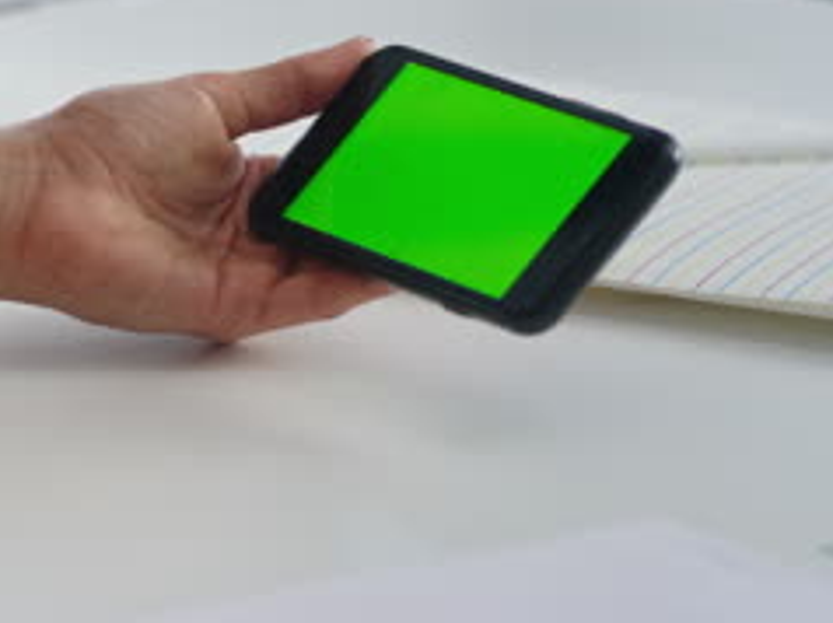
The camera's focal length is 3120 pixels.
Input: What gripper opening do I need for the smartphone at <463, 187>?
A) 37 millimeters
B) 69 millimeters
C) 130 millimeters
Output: B)
